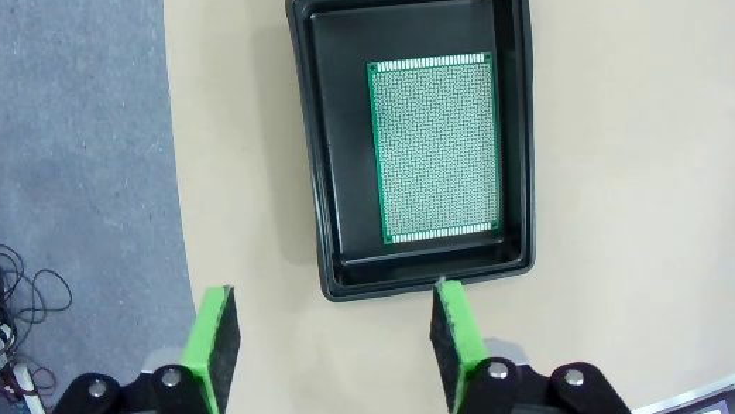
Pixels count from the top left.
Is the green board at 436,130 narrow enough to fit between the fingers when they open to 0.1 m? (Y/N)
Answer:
Y
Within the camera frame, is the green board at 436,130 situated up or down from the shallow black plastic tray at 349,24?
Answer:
down
